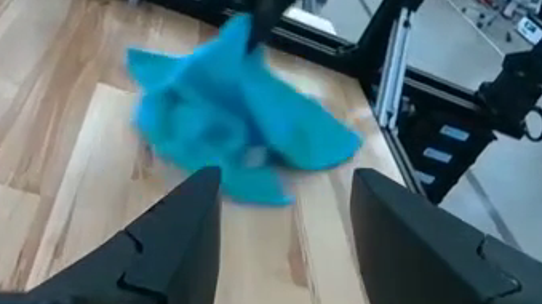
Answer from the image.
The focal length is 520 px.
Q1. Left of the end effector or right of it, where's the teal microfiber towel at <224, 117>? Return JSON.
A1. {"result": "left"}

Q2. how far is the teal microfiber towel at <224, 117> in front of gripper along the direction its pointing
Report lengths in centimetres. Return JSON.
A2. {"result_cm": 28.2}

